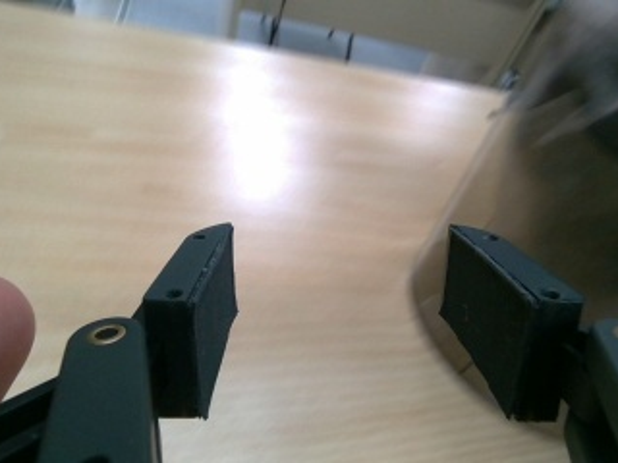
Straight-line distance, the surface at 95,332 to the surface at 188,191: 200 mm.
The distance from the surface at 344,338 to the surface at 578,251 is 110 mm.
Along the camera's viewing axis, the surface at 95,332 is 66 mm out.
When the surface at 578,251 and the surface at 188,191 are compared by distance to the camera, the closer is the surface at 578,251.
